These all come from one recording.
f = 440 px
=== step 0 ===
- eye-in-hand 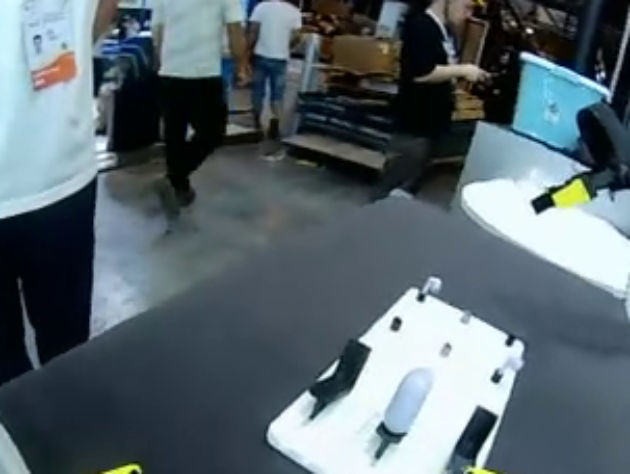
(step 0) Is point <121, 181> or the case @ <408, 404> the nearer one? the case @ <408, 404>
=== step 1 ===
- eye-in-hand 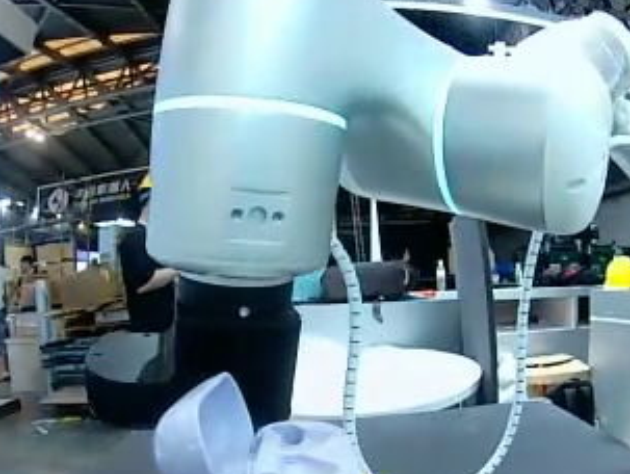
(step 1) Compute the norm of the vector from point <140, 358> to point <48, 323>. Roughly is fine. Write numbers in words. eleven feet
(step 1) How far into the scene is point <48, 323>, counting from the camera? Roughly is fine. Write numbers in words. ten feet
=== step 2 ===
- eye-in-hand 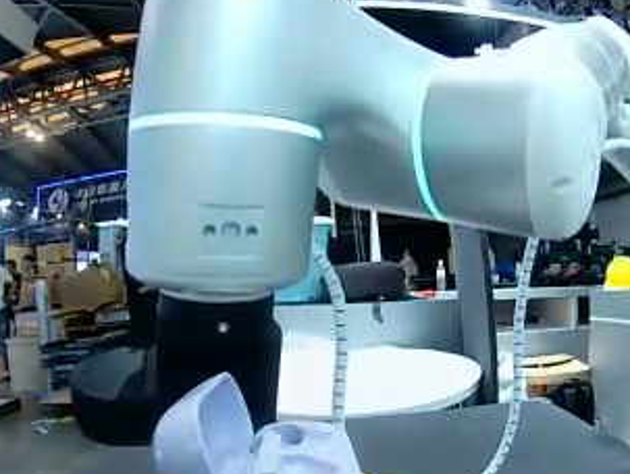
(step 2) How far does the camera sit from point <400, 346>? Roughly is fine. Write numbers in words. four feet
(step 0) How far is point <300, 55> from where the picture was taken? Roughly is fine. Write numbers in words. thirteen feet
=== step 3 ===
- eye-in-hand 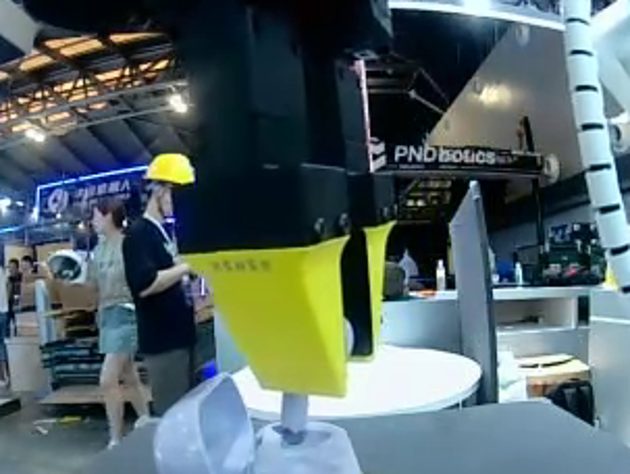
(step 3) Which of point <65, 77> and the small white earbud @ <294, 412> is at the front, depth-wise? the small white earbud @ <294, 412>
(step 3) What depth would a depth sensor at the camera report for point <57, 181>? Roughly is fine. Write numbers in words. eighteen feet
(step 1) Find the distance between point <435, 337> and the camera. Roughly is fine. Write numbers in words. five feet
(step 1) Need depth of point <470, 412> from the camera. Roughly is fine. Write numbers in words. two feet
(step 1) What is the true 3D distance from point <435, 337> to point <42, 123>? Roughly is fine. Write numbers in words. twenty-one feet
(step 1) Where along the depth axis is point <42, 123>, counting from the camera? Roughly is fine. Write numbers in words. eighteen feet
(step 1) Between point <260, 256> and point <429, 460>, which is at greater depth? point <429, 460>
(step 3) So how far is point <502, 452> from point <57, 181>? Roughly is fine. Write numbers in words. twenty-two feet
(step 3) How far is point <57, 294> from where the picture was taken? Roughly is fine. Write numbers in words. ten feet
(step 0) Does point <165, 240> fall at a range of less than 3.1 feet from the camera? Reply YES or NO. NO
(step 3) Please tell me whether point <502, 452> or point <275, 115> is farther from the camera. point <502, 452>
